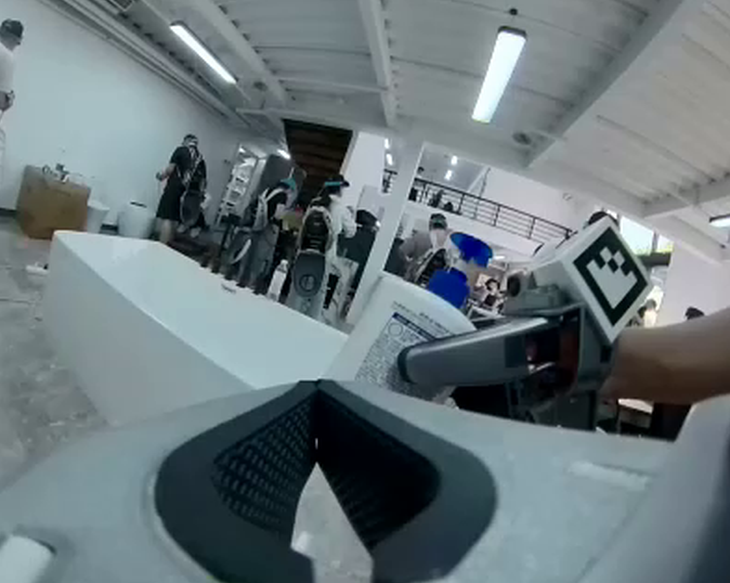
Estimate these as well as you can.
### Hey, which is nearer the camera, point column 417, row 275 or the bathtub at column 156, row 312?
The bathtub at column 156, row 312 is closest.

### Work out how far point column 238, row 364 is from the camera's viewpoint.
About 0.739 m from the camera.

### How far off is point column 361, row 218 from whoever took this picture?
Roughly 4.066 m from the viewpoint.

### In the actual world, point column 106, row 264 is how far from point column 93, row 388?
About 0.542 m.

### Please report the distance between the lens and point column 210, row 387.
0.710 m or so.

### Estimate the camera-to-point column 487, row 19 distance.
That's 1.508 m.

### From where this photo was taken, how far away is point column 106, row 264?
The camera is 0.887 m from point column 106, row 264.

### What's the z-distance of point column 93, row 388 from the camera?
I'd estimate 0.846 m.

